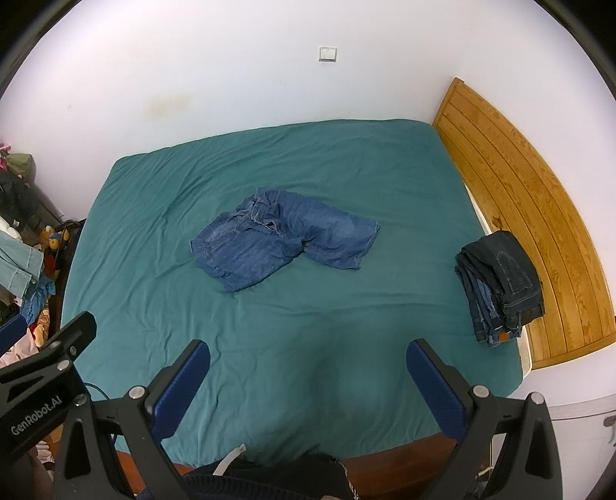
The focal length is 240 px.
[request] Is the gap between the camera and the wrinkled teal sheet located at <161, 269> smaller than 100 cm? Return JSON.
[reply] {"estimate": true}
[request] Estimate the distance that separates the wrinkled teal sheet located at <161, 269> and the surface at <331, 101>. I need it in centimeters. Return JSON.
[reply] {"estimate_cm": 115.1}
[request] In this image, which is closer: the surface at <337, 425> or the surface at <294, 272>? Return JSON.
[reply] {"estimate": "surface at <337, 425>"}
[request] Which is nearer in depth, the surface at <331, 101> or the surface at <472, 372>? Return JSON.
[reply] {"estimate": "surface at <472, 372>"}
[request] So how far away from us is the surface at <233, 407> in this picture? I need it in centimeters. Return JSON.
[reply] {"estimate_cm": 52.8}
